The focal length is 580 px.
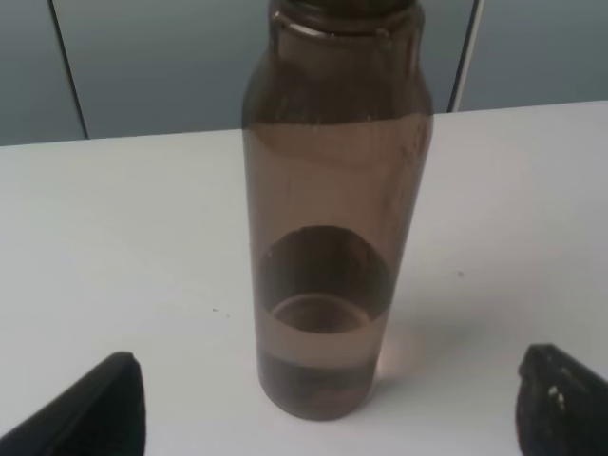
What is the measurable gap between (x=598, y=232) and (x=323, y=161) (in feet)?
0.938

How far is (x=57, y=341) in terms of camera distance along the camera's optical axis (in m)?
0.319

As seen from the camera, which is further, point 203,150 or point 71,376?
point 203,150

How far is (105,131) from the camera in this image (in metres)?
0.591

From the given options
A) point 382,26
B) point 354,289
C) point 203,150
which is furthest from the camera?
point 203,150

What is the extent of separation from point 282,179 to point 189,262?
18.8cm

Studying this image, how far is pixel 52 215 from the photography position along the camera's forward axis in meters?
0.393

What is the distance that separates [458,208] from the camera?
1.341 feet

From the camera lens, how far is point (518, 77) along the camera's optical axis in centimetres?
61.2

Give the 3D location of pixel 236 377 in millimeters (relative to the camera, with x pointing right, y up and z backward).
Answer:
(-35, -81, -305)

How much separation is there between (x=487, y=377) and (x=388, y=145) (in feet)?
0.585

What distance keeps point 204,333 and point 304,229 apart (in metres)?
0.145

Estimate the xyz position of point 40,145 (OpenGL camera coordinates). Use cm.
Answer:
(-20.3, 6.1, -45.1)

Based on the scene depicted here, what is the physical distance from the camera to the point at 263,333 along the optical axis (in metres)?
0.255

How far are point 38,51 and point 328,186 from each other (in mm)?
436

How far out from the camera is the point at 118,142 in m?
0.456

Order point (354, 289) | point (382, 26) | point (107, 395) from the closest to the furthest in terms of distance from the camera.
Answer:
point (107, 395) → point (382, 26) → point (354, 289)

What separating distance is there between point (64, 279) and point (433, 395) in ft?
0.737

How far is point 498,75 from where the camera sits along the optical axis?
1.989ft

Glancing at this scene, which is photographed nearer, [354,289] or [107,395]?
[107,395]

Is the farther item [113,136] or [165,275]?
[113,136]

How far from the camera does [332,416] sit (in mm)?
286

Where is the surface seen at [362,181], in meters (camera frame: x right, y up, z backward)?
(0.020, 0.014, -0.191)
